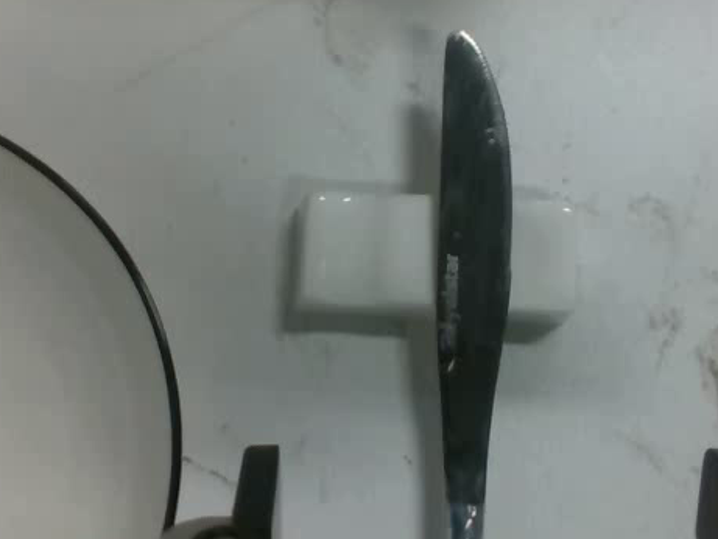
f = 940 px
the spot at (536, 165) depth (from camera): 10.8 inches
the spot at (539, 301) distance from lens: 9.8 inches
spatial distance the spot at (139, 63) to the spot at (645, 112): 5.8 inches
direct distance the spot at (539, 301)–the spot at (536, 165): 1.8 inches
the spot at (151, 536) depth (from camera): 9.6 inches
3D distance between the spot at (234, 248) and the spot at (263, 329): 1.0 inches
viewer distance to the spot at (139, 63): 10.9 inches
